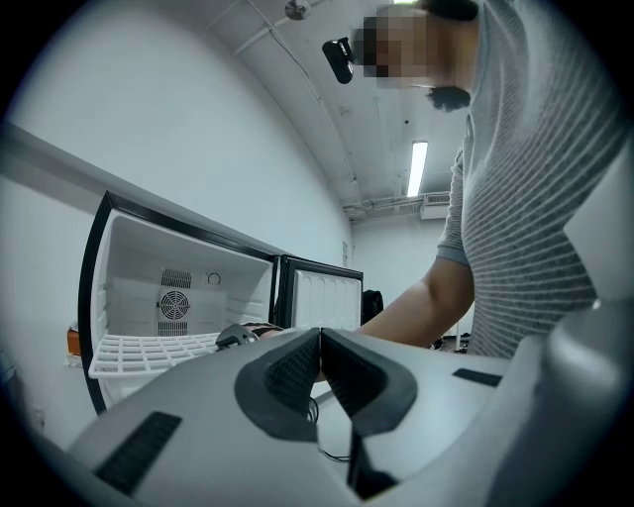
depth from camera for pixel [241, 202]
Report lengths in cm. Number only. 93
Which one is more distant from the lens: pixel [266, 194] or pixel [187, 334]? pixel [266, 194]
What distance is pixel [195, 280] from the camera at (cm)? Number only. 39
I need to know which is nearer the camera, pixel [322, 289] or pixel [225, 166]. pixel [322, 289]
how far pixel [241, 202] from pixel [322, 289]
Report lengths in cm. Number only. 84
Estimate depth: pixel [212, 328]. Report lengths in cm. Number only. 40
